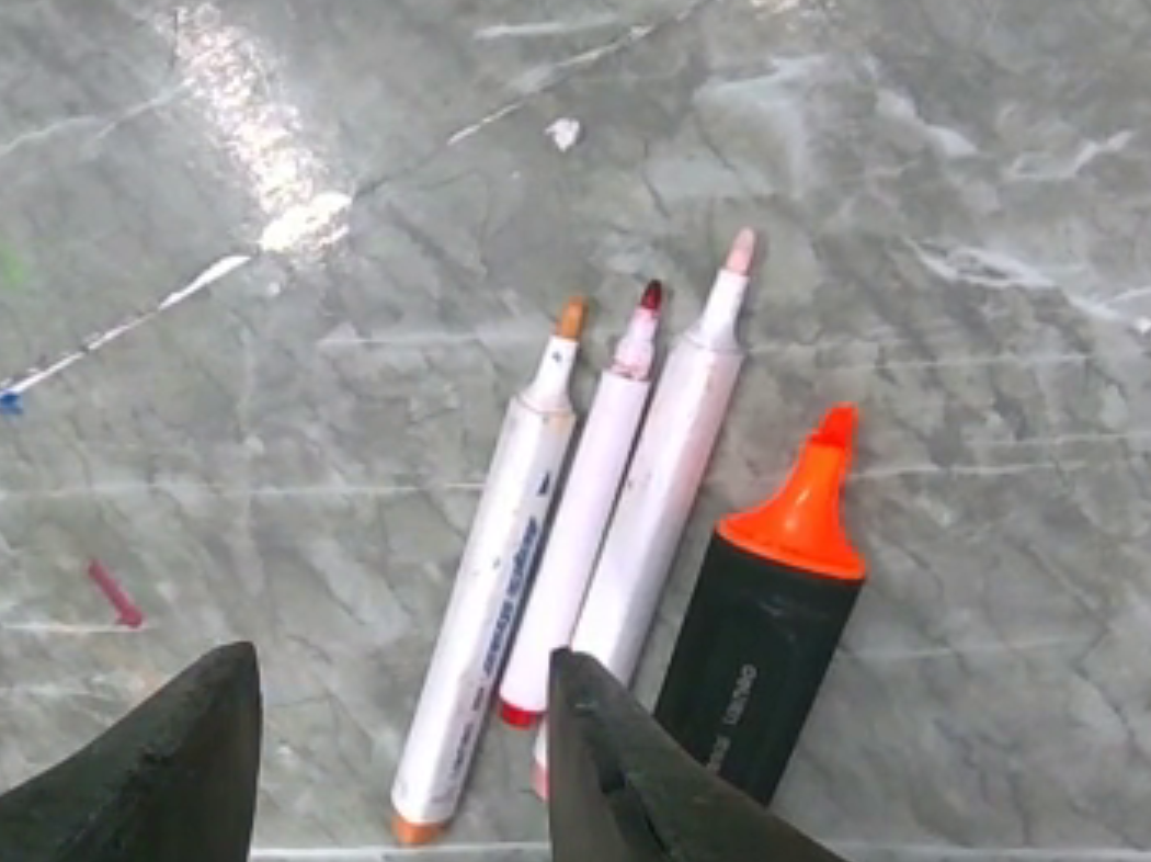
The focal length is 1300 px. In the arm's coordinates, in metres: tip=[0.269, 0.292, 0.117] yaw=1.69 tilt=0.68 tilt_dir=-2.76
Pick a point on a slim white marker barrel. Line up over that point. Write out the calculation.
Slim white marker barrel: at (524, 478)
Going straight down, the gripper lands at: (525, 512)
Gap right in the image ≈ 0.000 m
Gap up in the image ≈ 0.006 m
Image right, in the arm's axes = (cos(yaw), sin(yaw)) = (cos(1.69), sin(1.69)) = (-0.119, 0.993)
Image up, in the arm's axes = (-sin(yaw), cos(yaw)) = (-0.993, -0.119)
Move = gap right * image right + gap up * image up = 0.000 * (-0.119, 0.993) + 0.006 * (-0.993, -0.119) = (-0.006, -0.001) m
Goal = tip + move = (0.269, 0.292) + (-0.006, -0.001) = (0.263, 0.291) m
Length of the move = sqrt((-0.006)^2 + (-0.001)^2) = 0.006 m
Already lined up (within 0.02 m)? 0.006 < 0.02, so yes
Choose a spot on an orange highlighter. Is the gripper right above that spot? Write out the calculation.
Orange highlighter: at (781, 583)
Going straight down, the gripper lands at: (525, 512)
Gap right in the image ≈ 0.046 m
Gap up in the image ≈ -0.010 m
Image right, in the arm's axes = (cos(yaw), sin(yaw)) = (cos(1.69), sin(1.69)) = (-0.119, 0.993)
Image up, in the arm's axes = (-sin(yaw), cos(yaw)) = (-0.993, -0.119)
Move = gap right * image right + gap up * image up = 0.046 * (-0.119, 0.993) + (-0.010) * (-0.993, -0.119) = (0.004, 0.047) m
Goal = tip + move = (0.269, 0.292) + (0.004, 0.047) = (0.273, 0.339) m
Length of the move = sqrt(0.004^2 + 0.047^2) = 0.047 m
Lined up (within 0.02 m)? 0.047 >= 0.02, so no
